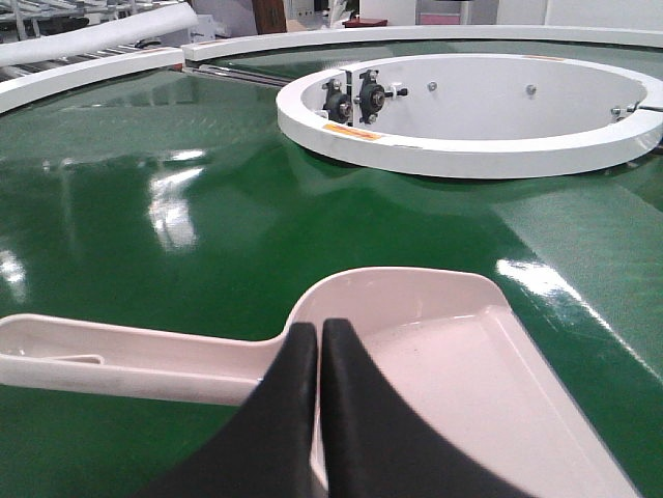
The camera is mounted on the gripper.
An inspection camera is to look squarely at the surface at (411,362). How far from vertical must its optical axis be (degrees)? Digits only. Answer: 1
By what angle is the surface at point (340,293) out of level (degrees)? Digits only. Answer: 73
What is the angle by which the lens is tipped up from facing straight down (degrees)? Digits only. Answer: 60
